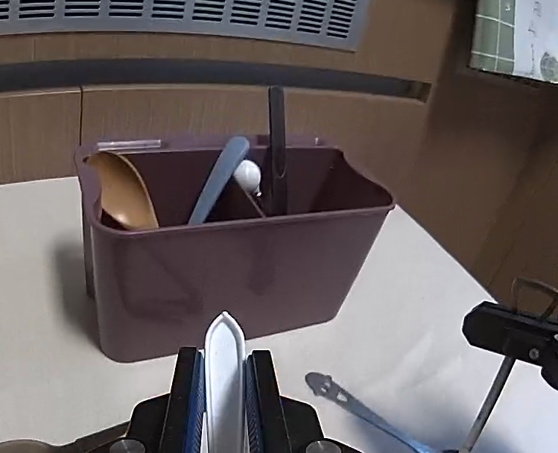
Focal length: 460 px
point (84,374) z-depth (mm)	245
camera-to-point (17,87) distance (mm)	335
camera depth of point (520,356) (mm)	179
point (84,374) to point (21,287) straight line (mm)	87
point (230,305) depth value (mm)	269
point (520,356)–point (17,87) distance (mm)	407
point (36,332) camera depth (mm)	257
Euclidean point (48,331)–point (230,305) (mm)	119
